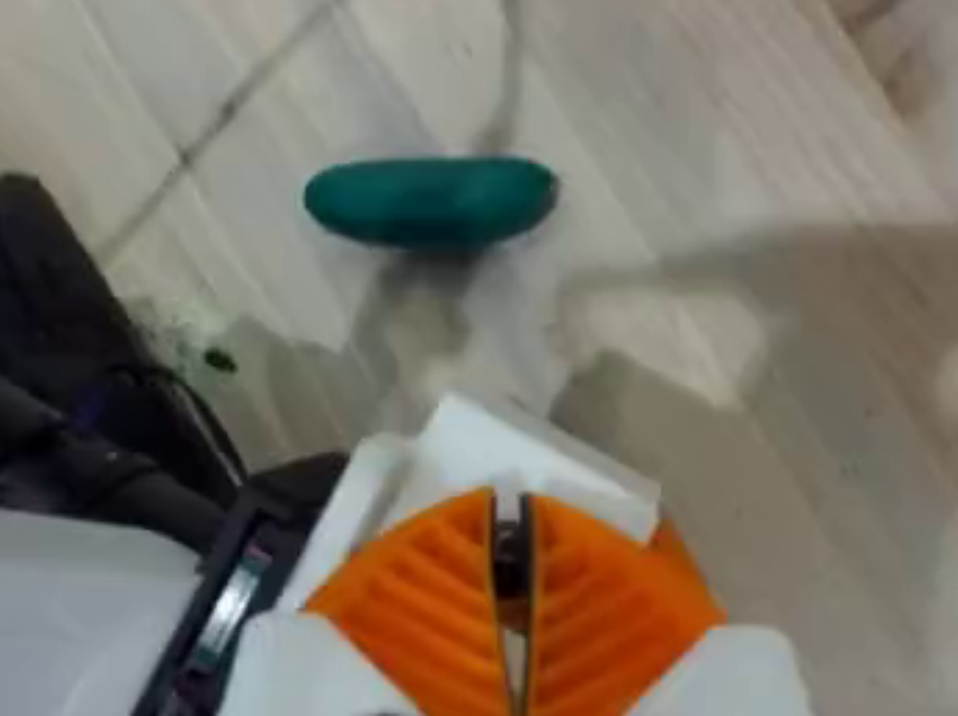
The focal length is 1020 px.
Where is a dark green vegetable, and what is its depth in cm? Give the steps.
Position in the image: (442, 206)
Edges: (306, 205), (553, 205)
Apparent span = 553 − 306 = 247 px
True span ≈ 8.9 cm
Distance = focal length × true span / apparent span = 1020 × 8.9 / 247 = 36.8 cm
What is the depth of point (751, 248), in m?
0.355
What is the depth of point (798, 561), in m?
0.371
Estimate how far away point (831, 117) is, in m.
0.341
